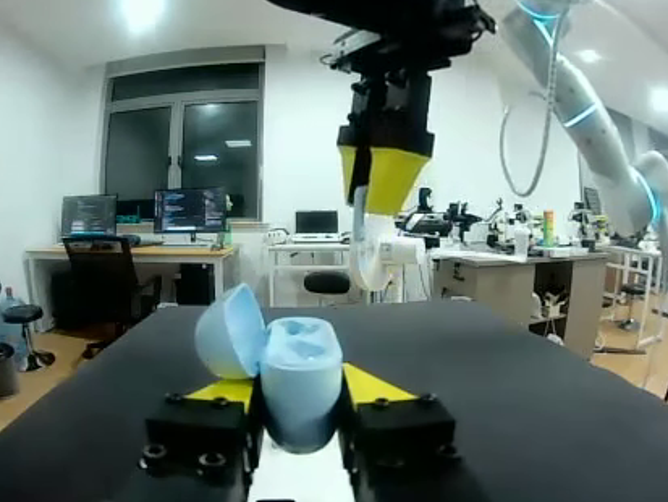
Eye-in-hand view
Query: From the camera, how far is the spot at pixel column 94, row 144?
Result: About 2.57 m.
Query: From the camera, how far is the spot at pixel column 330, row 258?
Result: About 2.36 m.
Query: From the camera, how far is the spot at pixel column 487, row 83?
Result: About 2.67 m.
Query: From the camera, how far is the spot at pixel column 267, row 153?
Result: About 2.69 m.
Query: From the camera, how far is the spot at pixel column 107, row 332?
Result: About 2.12 m.
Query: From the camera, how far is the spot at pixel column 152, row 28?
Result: About 2.00 m.
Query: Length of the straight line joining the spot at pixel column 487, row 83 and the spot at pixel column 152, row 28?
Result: About 2.96 m.
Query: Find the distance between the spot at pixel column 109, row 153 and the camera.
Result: About 2.65 m.
